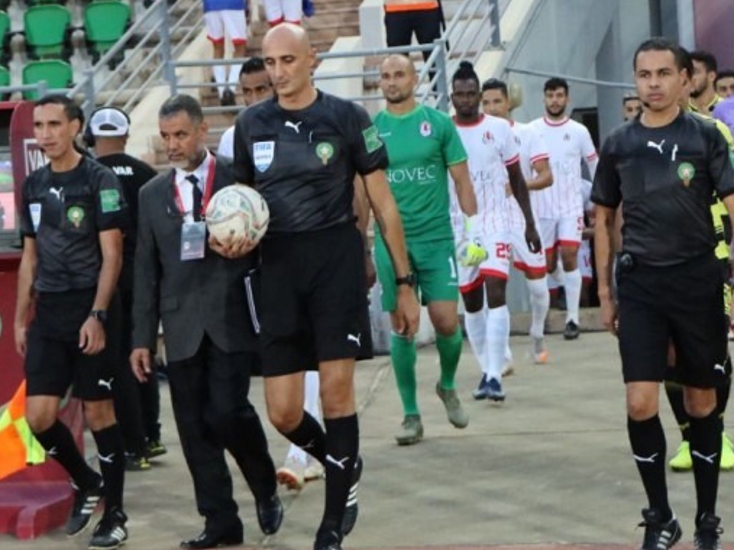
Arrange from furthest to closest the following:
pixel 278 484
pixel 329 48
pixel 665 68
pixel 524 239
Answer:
pixel 329 48 → pixel 524 239 → pixel 278 484 → pixel 665 68

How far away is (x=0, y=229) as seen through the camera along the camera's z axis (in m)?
9.02

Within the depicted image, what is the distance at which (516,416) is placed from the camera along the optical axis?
1112cm

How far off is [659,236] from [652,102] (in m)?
0.51

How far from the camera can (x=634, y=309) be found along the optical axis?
7232mm

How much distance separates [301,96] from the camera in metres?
7.51

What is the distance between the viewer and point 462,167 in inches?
404

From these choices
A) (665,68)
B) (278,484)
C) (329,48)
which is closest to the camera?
(665,68)

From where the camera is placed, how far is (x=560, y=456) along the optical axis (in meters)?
9.68

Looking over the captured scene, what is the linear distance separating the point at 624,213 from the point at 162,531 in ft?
8.94

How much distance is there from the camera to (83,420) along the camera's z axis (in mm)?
10391

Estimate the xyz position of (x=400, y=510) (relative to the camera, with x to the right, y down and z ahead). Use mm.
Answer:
(153, 1078, 8671)

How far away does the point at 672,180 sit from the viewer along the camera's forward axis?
7190 millimetres

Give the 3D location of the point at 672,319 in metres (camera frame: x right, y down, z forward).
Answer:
(1.16, 0.17, 7.20)

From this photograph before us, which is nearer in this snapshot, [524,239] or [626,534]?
[626,534]

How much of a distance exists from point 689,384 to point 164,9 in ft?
34.9

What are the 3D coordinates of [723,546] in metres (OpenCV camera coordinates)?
(1.39, 1.06, 7.42)

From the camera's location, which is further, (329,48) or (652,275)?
(329,48)

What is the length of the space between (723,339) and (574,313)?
7.40 meters

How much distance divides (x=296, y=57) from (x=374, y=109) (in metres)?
9.45

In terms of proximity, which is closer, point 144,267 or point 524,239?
point 144,267

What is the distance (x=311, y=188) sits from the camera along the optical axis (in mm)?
7452

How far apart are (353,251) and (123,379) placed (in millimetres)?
2848
